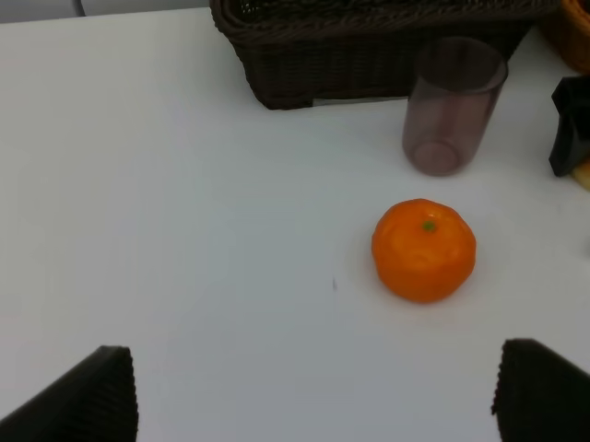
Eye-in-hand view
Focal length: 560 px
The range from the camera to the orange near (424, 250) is 39.2 cm.
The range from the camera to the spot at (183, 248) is 45.8 cm.
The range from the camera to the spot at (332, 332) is 41.1 cm.
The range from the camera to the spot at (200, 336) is 41.2 cm.
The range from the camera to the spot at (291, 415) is 37.7 cm.
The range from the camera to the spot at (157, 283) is 43.8 cm.
